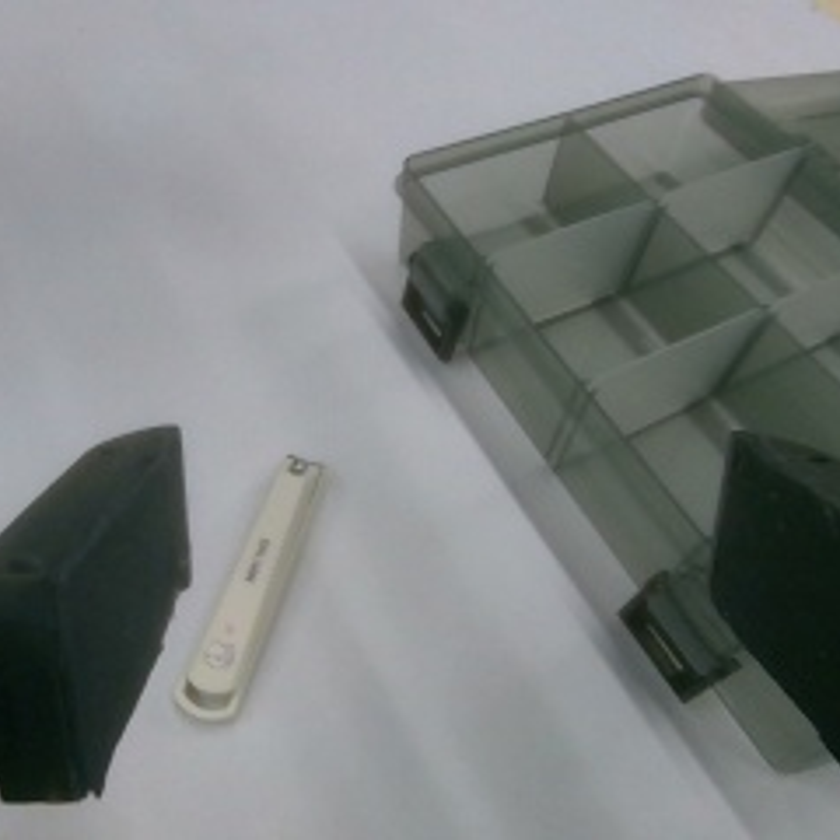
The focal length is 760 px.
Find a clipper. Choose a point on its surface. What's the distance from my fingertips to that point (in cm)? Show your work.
Where the fingertips would meet: pixel (440, 464), depth ≈ 11.2 cm
Clipper: pixel (253, 586), depth ≈ 18.7 cm
Ahead = object depth − fingertip depth = 18.7 − 11.2 = 7.5 cm
Right of the fingertips ≈ -4.0 cm
Down from the fingertips ≈ 3.4 cm
Total distance = √(ahead² + right² + down²) = √(7.5² + (-4.0)² + 3.4²) = 9.2 cm
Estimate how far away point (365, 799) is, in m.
0.172
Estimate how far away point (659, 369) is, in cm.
20.5
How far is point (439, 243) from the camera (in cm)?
22.5
